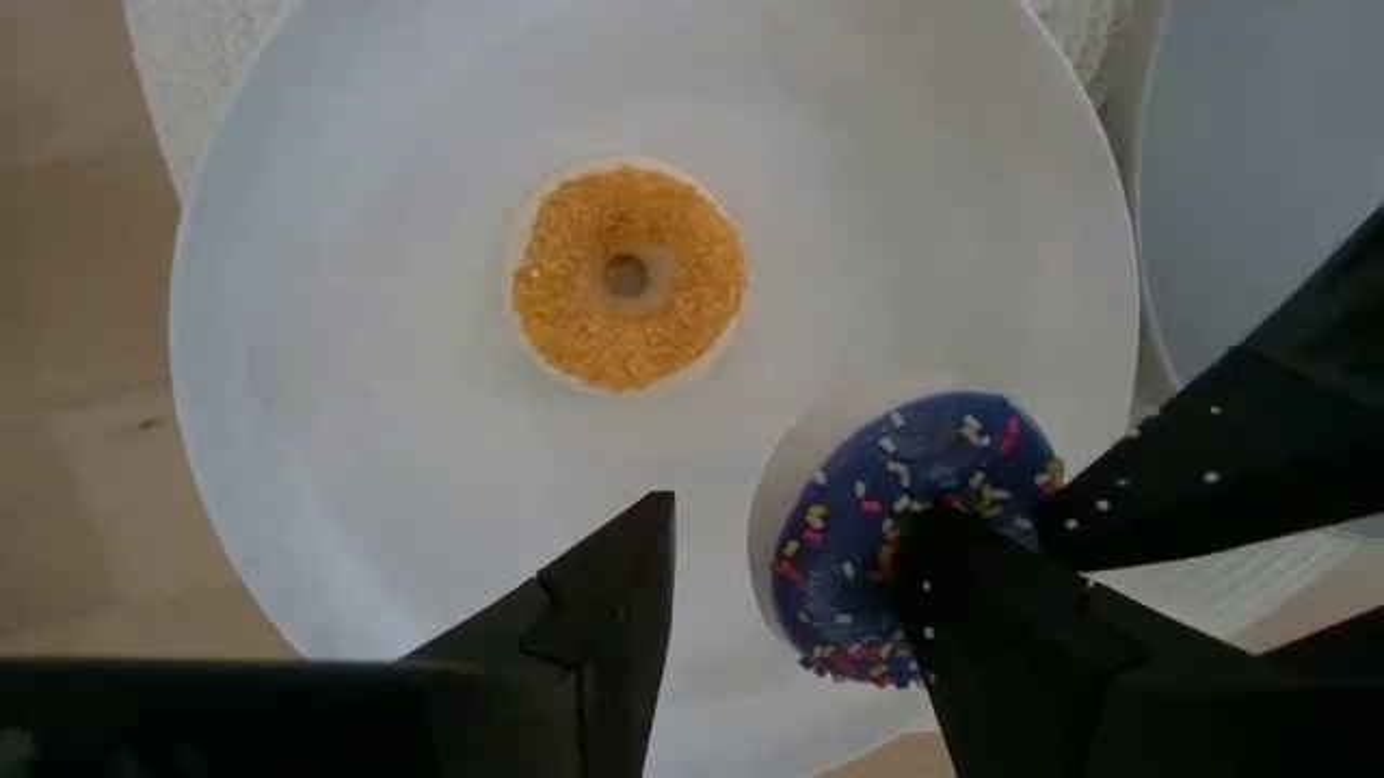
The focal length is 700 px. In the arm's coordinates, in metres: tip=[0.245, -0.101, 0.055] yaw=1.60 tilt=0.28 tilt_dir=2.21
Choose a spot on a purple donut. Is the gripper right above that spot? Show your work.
Purple donut: at (941, 467)
Spot straight below the gripper: (762, 516)
Offset right in the image: about 0.018 m
Offset up in the image: about 0.011 m
Image right, in the arm's axes = (cos(yaw), sin(yaw)) = (cos(1.60), sin(1.60)) = (-0.029, 1.000)
Image up, in the arm's axes = (-sin(yaw), cos(yaw)) = (-1.000, -0.029)
Move = offset right * image right + offset up * image up = 0.018 * (-0.029, 1.000) + 0.011 * (-1.000, -0.029) = (-0.012, 0.018) m
Target = tip + move = (0.245, -0.101) + (-0.012, 0.018) = (0.233, -0.083) m
Distance to move = sqrt((-0.012)^2 + 0.018^2) = 0.022 m
Lined up (within 0.02 m)? 0.022 >= 0.02, so no
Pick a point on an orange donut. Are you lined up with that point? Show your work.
Orange donut: at (628, 275)
Spot straight below the gripper: (762, 516)
Offset right in the image: about -0.016 m
Offset up in the image: about 0.036 m
Image right, in the arm's axes = (cos(yaw), sin(yaw)) = (cos(1.60), sin(1.60)) = (-0.029, 1.000)
Image up, in the arm's axes = (-sin(yaw), cos(yaw)) = (-1.000, -0.029)
Move = offset right * image right + offset up * image up = -0.016 * (-0.029, 1.000) + 0.036 * (-1.000, -0.029) = (-0.036, -0.017) m
Target = tip + move = (0.245, -0.101) + (-0.036, -0.017) = (0.209, -0.118) m
Distance to move = sqrt((-0.036)^2 + (-0.017)^2) = 0.040 m
Lined up (within 0.02 m)? 0.040 >= 0.02, so no
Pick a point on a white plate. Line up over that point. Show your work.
White plate: at (370, 433)
Spot straight below the gripper: (762, 516)
Offset right in the image: about -0.069 m
Offset up in the image: about 0.004 m
Image right, in the arm's axes = (cos(yaw), sin(yaw)) = (cos(1.60), sin(1.60)) = (-0.029, 1.000)
Image up, in the arm's axes = (-sin(yaw), cos(yaw)) = (-1.000, -0.029)
Move = offset right * image right + offset up * image up = -0.069 * (-0.029, 1.000) + 0.004 * (-1.000, -0.029) = (-0.002, -0.069) m
Target = tip + move = (0.245, -0.101) + (-0.002, -0.069) = (0.243, -0.170) m
Distance to move = sqrt((-0.002)^2 + (-0.069)^2) = 0.069 m
Already lined up (within 0.02 m)? 0.069 >= 0.02, so no
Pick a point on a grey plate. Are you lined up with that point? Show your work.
Grey plate: at (1279, 176)
Spot straight below the gripper: (762, 516)
Offset right in the image: about 0.153 m
Offset up in the image: about 0.060 m
Image right, in the arm's axes = (cos(yaw), sin(yaw)) = (cos(1.60), sin(1.60)) = (-0.029, 1.000)
Image up, in the arm's axes = (-sin(yaw), cos(yaw)) = (-1.000, -0.029)
Move = offset right * image right + offset up * image up = 0.153 * (-0.029, 1.000) + 0.060 * (-1.000, -0.029) = (-0.064, 0.151) m
Target = tip + move = (0.245, -0.101) + (-0.064, 0.151) = (0.181, 0.050) m
Distance to move = sqrt((-0.064)^2 + 0.151^2) = 0.164 m
Lined up (within 0.02 m)? 0.164 >= 0.02, so no
